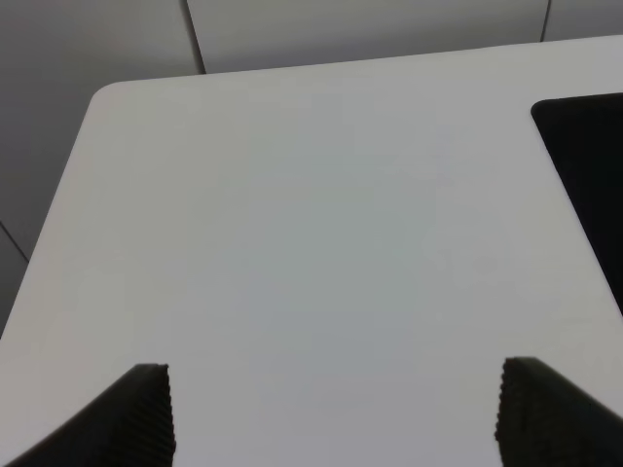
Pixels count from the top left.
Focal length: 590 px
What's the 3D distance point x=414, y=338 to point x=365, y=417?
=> 6.3 cm
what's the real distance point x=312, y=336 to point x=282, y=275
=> 5.5 cm
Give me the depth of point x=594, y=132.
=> 50.3 cm
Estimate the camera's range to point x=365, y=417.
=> 35.4 cm
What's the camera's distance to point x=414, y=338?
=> 38.7 cm
